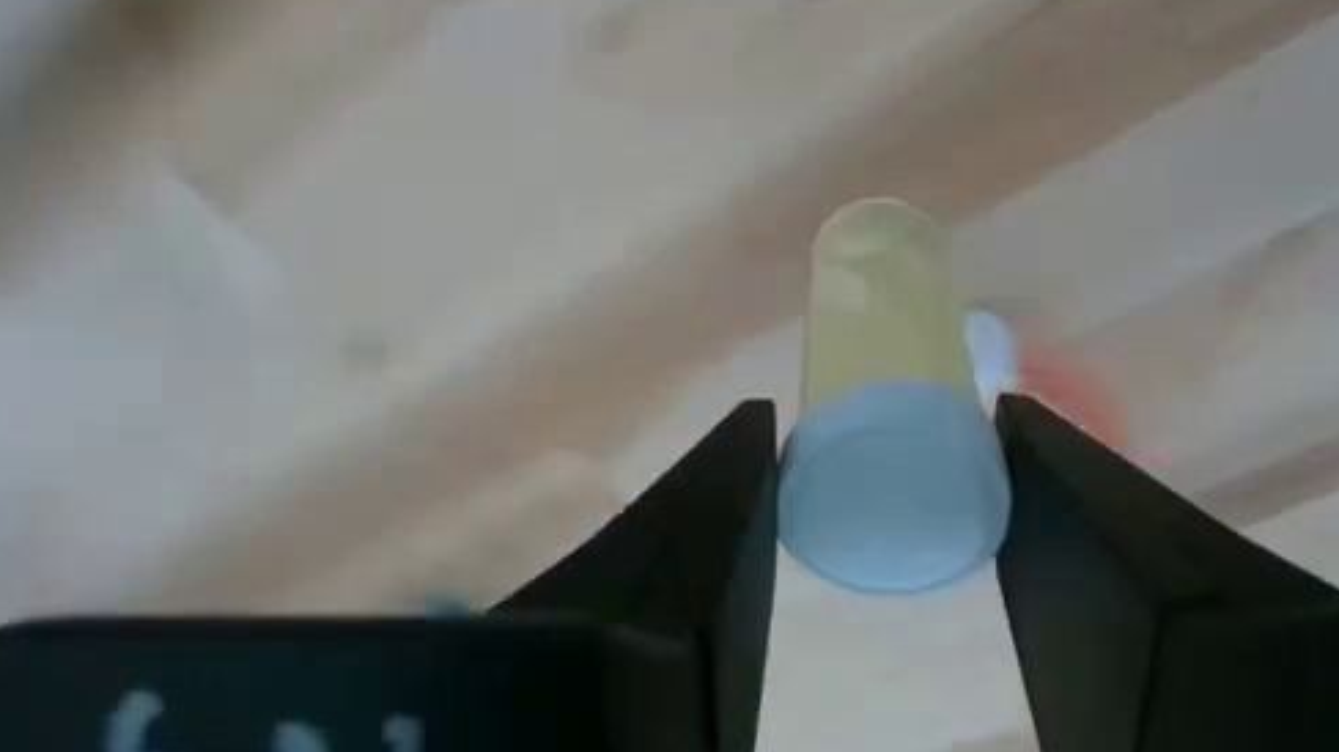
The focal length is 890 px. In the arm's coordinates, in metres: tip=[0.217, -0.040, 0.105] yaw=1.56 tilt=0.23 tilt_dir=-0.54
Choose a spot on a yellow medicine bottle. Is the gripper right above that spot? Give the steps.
Yellow medicine bottle: at (873, 311)
Where the gripper would land: (870, 439)
Gap right in the image ≈ -0.001 m
Gap up in the image ≈ 0.016 m
Image right, in the arm's axes = (cos(yaw), sin(yaw)) = (cos(1.56), sin(1.56)) = (0.011, 1.000)
Image up, in the arm's axes = (-sin(yaw), cos(yaw)) = (-1.000, 0.011)
Move = gap right · image right + gap up · image up = -0.001 · (0.011, 1.000) + 0.016 · (-1.000, 0.011) = (-0.016, -0.001) m
Goal = tip + move = (0.217, -0.040) + (-0.016, -0.001) = (0.201, -0.041) m
Length of the move = √((-0.016)² + (-0.001)²) = 0.016 m
Lined up (within 0.02 m)? 0.016 < 0.02, so yes
